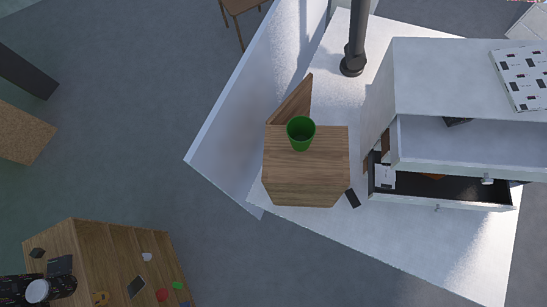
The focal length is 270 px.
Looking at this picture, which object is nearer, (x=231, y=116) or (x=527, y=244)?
(x=231, y=116)

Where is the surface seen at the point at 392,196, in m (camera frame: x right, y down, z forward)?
(0.420, 0.151, 0.934)

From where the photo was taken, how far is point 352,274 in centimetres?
185.3

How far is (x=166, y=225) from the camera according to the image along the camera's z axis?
2.083 m

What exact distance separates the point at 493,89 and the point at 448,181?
0.397m

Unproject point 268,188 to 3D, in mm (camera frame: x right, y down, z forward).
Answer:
(-16, 109, 823)

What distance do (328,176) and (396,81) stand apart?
347 mm

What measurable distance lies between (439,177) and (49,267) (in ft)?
5.194

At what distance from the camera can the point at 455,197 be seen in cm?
98.9

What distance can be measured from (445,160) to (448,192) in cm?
37.4

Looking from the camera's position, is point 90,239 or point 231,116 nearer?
point 231,116

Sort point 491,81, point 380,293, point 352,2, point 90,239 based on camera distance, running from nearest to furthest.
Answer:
1. point 491,81
2. point 352,2
3. point 90,239
4. point 380,293

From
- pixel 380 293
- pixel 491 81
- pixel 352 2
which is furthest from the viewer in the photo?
pixel 380 293

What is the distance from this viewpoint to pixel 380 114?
35.53 inches

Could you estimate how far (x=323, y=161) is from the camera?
0.758 m

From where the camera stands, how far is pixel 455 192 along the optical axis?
3.266ft

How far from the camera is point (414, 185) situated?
3.339ft

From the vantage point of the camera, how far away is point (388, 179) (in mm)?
1006

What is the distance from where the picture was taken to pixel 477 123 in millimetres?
802

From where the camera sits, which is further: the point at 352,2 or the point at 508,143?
the point at 352,2

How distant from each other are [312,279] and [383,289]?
474mm

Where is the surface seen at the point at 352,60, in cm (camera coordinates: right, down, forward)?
(36.1, -42.5, 121.1)

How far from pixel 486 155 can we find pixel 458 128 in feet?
0.343
